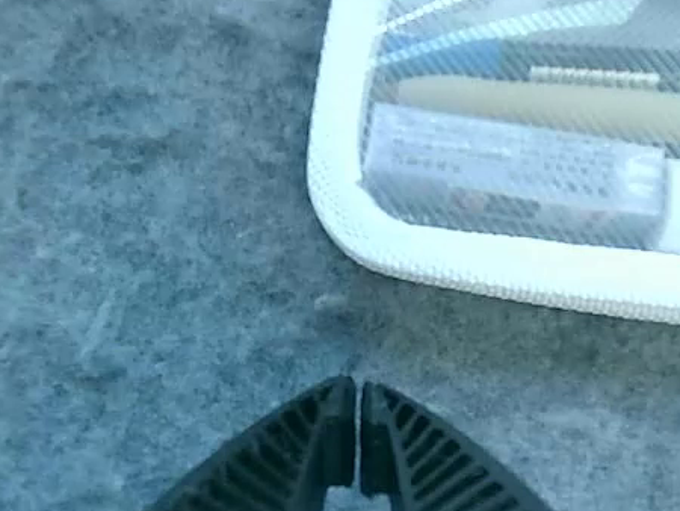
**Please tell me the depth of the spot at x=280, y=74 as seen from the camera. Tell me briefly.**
Depth: 16.6 centimetres.

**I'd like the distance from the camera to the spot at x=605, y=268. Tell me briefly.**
Depth: 12.9 centimetres.

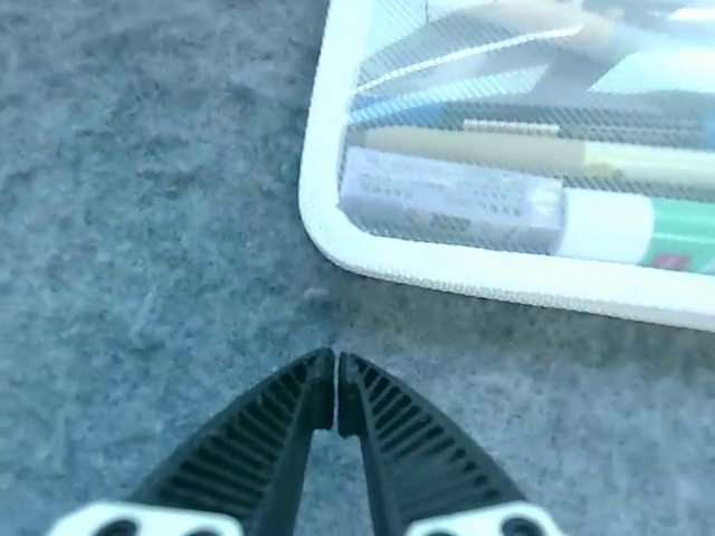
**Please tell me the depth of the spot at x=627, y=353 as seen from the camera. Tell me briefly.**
Depth: 14.1 centimetres.

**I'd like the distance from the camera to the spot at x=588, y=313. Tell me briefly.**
Depth: 14.5 centimetres.

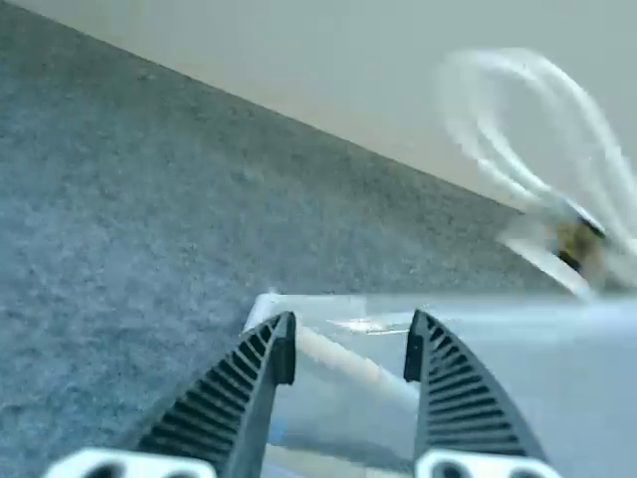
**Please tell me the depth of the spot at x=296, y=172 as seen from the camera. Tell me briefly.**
Depth: 39.3 centimetres.

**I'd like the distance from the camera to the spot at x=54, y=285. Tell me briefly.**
Depth: 24.9 centimetres.

